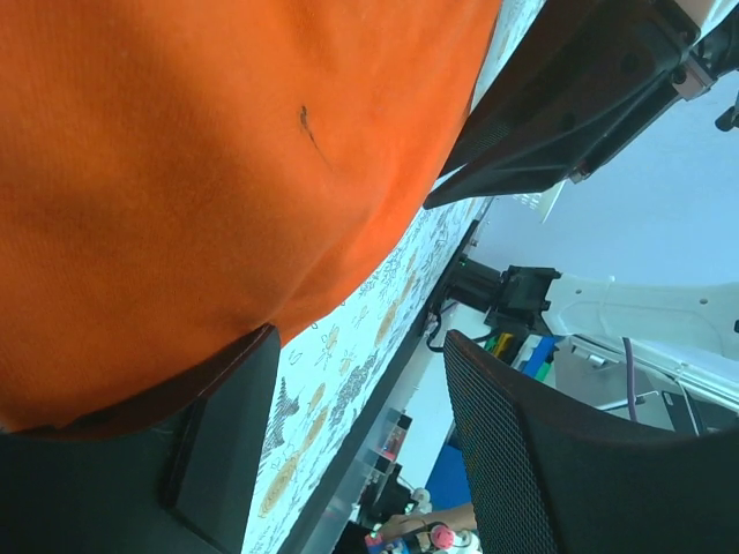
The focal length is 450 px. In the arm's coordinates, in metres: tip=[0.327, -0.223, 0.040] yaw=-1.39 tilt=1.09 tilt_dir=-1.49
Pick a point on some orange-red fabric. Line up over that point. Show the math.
Orange-red fabric: at (216, 162)
Going straight down, the gripper lands at: (299, 308)
Offset right in the picture ≈ -0.016 m
Offset up in the picture ≈ 0.077 m
Picture right, in the arm's axes = (cos(yaw), sin(yaw)) = (cos(-1.39), sin(-1.39)) = (0.180, -0.984)
Picture up, in the arm's axes = (-sin(yaw), cos(yaw)) = (0.984, 0.180)
Move = offset right * picture right + offset up * picture up = -0.016 * (0.180, -0.984) + 0.077 * (0.984, 0.180) = (0.073, 0.030) m
New position = tip + move = (0.327, -0.223) + (0.073, 0.030) = (0.400, -0.193) m
Length of the move = sqrt(0.073^2 + 0.030^2) = 0.079 m
Lined up already (within 0.02 m)? 0.079 >= 0.02, so no
